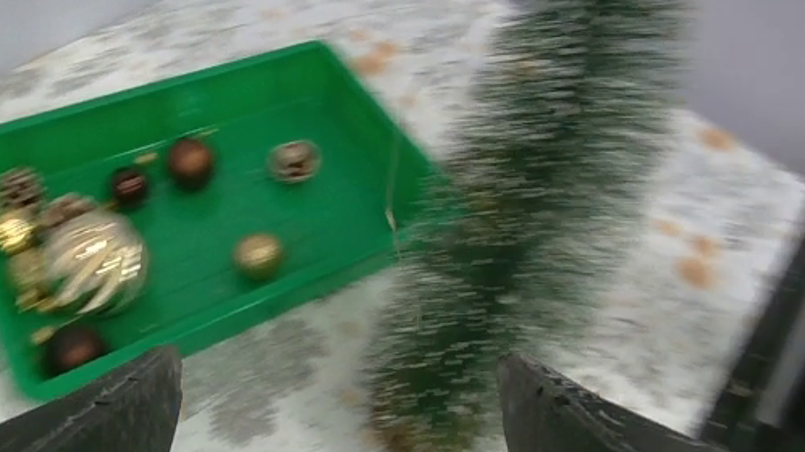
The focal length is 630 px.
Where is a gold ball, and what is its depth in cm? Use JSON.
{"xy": [256, 252], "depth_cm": 50.5}
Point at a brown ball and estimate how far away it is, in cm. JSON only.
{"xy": [191, 159], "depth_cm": 54.1}
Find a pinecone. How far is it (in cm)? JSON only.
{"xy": [20, 186], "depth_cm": 50.8}
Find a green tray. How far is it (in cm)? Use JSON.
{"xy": [288, 94], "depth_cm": 64.2}
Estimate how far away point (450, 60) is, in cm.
73.8
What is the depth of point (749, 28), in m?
0.690
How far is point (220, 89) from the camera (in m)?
0.593
